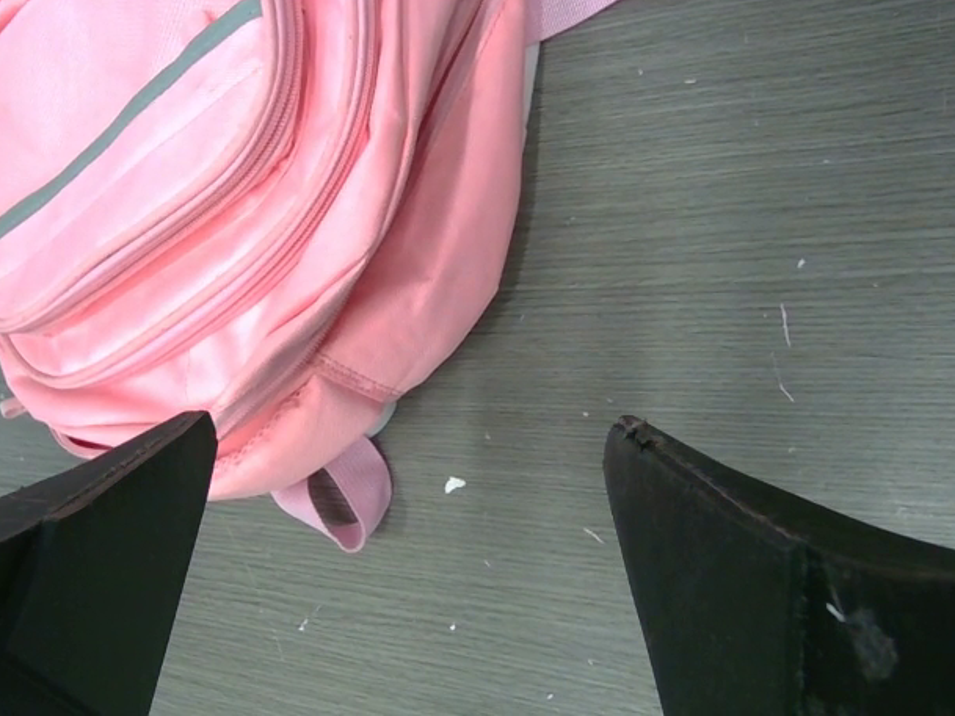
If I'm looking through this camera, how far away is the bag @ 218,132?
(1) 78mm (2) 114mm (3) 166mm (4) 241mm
(4)
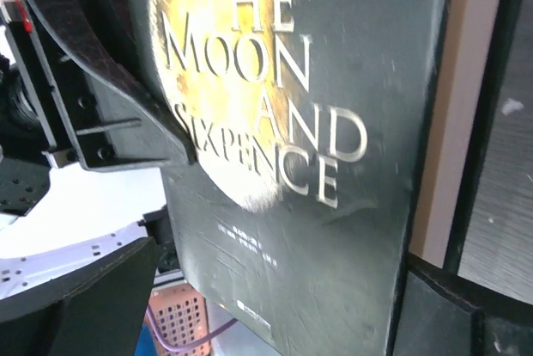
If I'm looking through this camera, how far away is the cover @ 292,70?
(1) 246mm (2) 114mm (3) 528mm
(2)
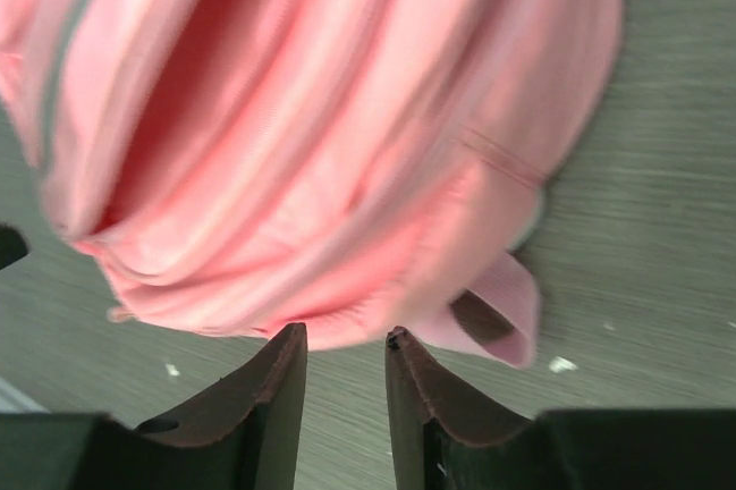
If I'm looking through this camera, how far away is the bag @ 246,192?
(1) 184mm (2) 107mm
(1)
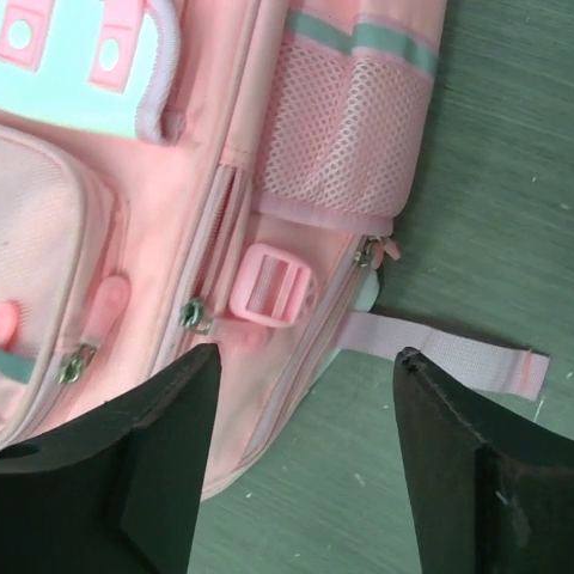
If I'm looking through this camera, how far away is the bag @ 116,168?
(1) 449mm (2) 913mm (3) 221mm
(3)
